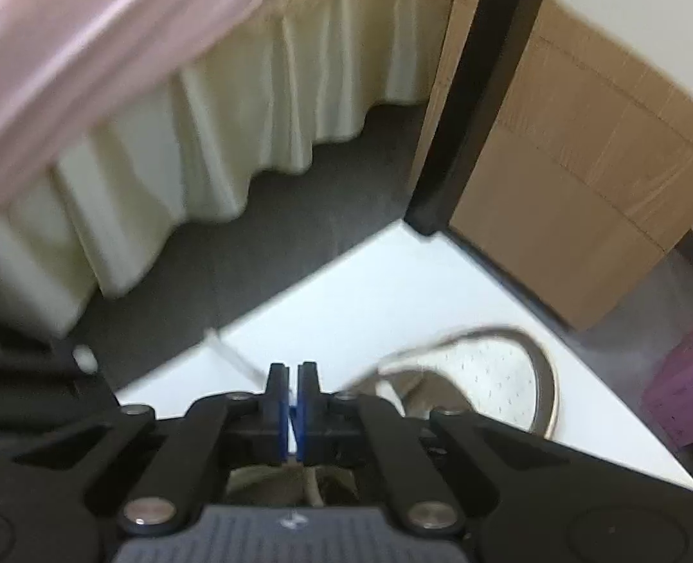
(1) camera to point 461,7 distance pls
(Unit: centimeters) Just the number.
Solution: 52.3
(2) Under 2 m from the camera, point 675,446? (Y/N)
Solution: Y.
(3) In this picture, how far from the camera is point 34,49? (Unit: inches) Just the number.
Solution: 11.8
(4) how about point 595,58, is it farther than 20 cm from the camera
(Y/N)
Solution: Y.
